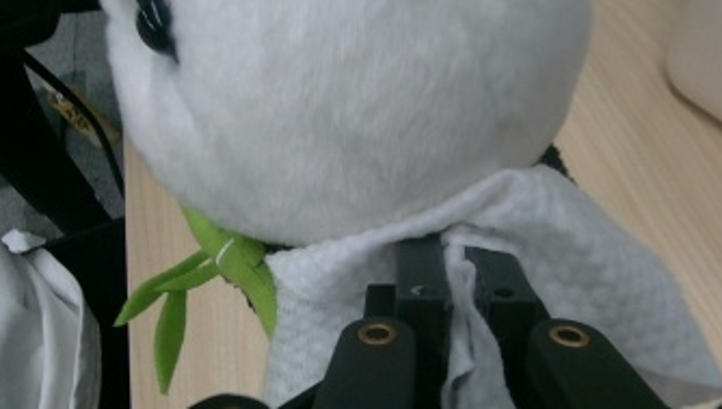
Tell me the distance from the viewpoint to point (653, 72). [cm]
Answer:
29.6 cm.
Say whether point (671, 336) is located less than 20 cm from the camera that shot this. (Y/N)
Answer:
Y.
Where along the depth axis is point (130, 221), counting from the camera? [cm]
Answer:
30.1 cm.
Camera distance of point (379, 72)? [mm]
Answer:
101 mm.
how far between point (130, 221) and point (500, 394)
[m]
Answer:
0.282 m.
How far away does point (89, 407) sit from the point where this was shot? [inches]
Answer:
12.8 in.
